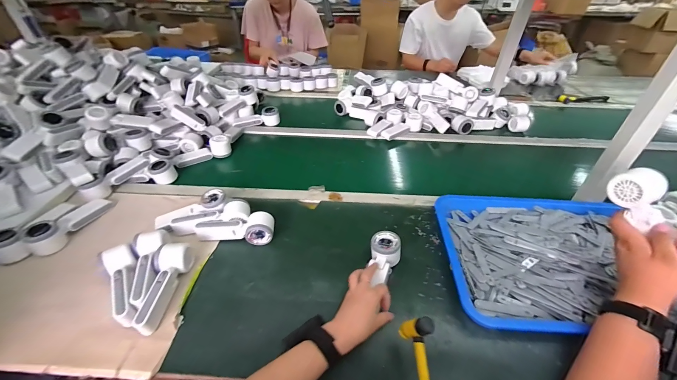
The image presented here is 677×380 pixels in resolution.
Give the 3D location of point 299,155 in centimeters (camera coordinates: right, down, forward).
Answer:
(-16.8, -14.8, 124.4)

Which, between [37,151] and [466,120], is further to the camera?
[466,120]

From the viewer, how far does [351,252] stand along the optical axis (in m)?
0.621

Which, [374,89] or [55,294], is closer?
[55,294]

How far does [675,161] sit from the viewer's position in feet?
3.897

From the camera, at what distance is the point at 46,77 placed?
796 mm

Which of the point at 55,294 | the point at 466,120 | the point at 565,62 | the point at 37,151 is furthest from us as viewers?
the point at 565,62

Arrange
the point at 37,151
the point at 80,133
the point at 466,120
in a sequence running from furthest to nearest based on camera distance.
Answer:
the point at 466,120 > the point at 80,133 > the point at 37,151

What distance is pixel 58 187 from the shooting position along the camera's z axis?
0.678 metres

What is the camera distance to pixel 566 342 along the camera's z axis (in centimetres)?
48.0

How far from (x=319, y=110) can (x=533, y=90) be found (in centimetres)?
108.2

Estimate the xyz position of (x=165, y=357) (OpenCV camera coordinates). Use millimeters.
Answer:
(-272, 263, 452)

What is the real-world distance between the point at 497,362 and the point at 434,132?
2.419ft

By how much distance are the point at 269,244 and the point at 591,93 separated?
1.546 meters

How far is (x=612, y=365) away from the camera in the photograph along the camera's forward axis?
0.371 meters

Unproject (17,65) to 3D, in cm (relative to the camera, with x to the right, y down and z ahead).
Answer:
(-83.3, -32.3, 74.6)

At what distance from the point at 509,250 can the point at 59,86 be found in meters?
1.180

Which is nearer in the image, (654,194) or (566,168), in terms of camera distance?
(654,194)

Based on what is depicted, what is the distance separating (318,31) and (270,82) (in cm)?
60.4

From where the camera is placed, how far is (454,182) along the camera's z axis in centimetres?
166.1

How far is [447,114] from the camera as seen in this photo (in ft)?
3.390

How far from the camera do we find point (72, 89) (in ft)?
2.592

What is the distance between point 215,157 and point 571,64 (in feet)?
5.370
